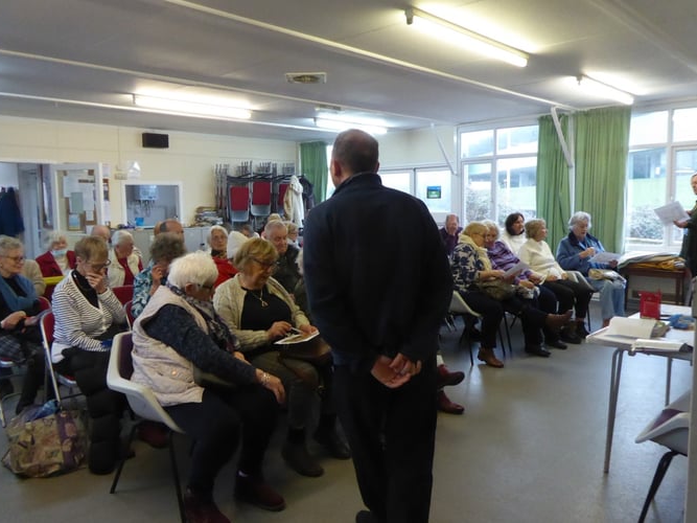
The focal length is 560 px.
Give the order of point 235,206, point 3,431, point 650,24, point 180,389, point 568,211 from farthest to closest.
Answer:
point 235,206 > point 568,211 > point 650,24 > point 3,431 > point 180,389

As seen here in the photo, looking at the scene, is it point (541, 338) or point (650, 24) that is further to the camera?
point (541, 338)

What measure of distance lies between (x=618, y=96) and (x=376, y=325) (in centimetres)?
605

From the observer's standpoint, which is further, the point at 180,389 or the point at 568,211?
the point at 568,211

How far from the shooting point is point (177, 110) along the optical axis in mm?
6924

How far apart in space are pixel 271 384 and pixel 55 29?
10.3ft

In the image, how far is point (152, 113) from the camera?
7292 millimetres

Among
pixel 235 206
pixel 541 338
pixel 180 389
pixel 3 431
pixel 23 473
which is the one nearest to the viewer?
pixel 180 389

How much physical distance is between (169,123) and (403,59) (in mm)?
4683

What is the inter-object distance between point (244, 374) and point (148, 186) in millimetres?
7318

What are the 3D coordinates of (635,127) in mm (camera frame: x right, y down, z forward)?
(3793, -1772, 7408)

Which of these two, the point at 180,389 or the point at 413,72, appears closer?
the point at 180,389

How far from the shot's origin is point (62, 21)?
378 centimetres

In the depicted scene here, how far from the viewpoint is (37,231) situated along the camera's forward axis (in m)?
8.60

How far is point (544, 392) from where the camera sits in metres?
3.94

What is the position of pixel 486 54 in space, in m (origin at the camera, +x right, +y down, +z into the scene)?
(1.17, -1.75, 4.76)

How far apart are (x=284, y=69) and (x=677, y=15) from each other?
315 cm

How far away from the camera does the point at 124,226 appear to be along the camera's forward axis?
817 cm

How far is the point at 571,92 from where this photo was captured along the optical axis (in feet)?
21.2

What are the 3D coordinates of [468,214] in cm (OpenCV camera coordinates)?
(198, -76, 921)

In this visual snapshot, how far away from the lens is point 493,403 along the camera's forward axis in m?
3.74

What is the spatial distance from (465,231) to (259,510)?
10.3 ft

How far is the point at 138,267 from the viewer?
182 inches
